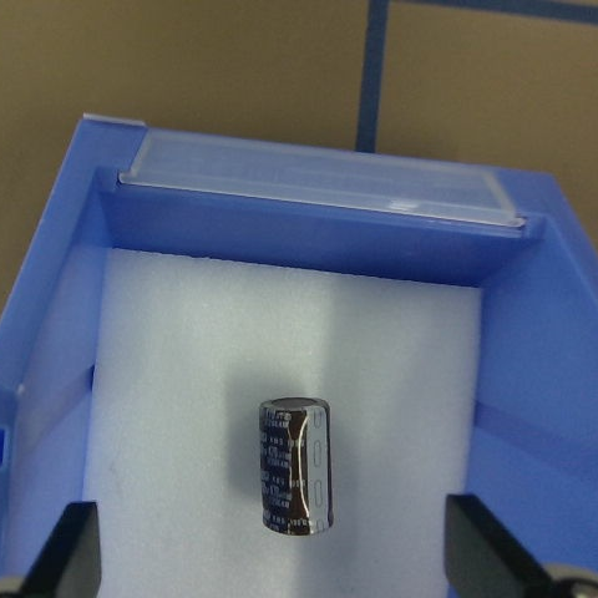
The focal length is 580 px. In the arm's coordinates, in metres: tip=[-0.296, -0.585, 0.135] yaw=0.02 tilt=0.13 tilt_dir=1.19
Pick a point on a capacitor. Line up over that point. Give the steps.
Capacitor: pixel (294, 422)
Where the gripper would land: (239, 432)
Offset right in the picture ≈ 0.021 m
Offset up in the picture ≈ 0.010 m
Picture right, in the arm's axes = (cos(yaw), sin(yaw)) = (cos(0.02), sin(0.02)) = (1.000, 0.020)
Picture up, in the arm's axes = (-sin(yaw), cos(yaw)) = (-0.020, 1.000)
Move = offset right · picture right + offset up · picture up = 0.021 · (1.000, 0.020) + 0.010 · (-0.020, 1.000) = (0.021, 0.010) m
Target = tip + move = (-0.296, -0.585) + (0.021, 0.010) = (-0.275, -0.575) m
Length of the move = √(0.021² + 0.010²) = 0.023 m
Lined up before the move (within 0.02 m)? 0.023 ≥ 0.02, so no
